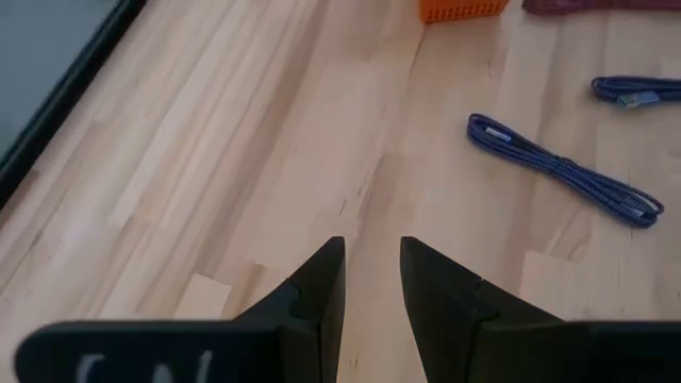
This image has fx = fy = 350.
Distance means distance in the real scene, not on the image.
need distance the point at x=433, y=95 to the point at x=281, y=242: Roughly 0.212 metres.
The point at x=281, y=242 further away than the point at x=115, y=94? no
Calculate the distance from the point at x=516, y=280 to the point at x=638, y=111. Just about 0.201 metres.
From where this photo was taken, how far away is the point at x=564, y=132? Estimated at 0.316 metres.
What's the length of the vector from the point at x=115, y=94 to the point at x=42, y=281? I'd say 0.227 metres.
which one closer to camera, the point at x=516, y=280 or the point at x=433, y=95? The point at x=516, y=280 sits closer.
